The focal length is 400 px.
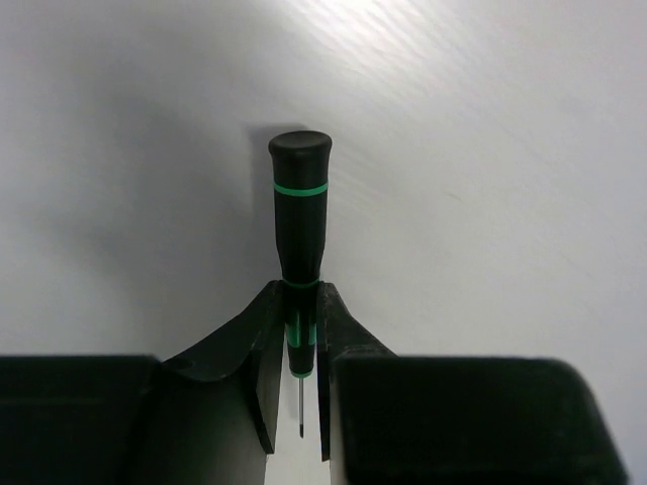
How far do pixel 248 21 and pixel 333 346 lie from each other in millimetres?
90

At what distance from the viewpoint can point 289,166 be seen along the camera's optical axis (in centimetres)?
10.8

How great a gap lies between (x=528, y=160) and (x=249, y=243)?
107mm

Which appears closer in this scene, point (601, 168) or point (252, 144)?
point (252, 144)

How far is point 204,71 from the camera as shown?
0.375 feet

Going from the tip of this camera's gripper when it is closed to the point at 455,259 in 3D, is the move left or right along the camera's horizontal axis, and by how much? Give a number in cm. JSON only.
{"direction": "right", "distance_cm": 6.3}

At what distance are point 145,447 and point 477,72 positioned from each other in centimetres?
13.4

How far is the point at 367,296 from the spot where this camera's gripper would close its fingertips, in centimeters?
3.2

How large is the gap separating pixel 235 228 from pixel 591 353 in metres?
0.198

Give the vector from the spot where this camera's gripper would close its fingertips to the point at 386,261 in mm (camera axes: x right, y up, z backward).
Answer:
(34, 11, -9)

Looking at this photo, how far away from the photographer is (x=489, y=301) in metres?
0.178

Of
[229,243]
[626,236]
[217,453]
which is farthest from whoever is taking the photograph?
[626,236]

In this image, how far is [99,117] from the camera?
116 millimetres

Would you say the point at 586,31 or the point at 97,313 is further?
the point at 97,313

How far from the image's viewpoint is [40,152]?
0.389ft

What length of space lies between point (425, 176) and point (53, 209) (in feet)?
0.414

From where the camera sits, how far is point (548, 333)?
19.6cm

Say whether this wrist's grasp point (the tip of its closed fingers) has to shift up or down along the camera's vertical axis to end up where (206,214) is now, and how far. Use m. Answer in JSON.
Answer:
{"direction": "up", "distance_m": 0.028}

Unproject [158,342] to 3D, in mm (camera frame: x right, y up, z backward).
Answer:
(-64, -39, -162)

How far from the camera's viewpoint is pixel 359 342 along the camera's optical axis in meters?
0.088

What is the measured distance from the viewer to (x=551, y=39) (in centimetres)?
12.5

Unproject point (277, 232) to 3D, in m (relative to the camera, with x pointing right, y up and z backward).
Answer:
(-0.012, 0.004, -0.126)

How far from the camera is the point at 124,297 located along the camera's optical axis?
0.149 m

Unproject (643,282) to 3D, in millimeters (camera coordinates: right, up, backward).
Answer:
(156, -17, -187)

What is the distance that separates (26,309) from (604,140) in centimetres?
22.3

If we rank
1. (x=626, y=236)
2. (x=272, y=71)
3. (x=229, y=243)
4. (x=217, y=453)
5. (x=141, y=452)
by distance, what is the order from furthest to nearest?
(x=626, y=236) → (x=229, y=243) → (x=272, y=71) → (x=217, y=453) → (x=141, y=452)

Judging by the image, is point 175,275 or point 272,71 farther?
point 175,275
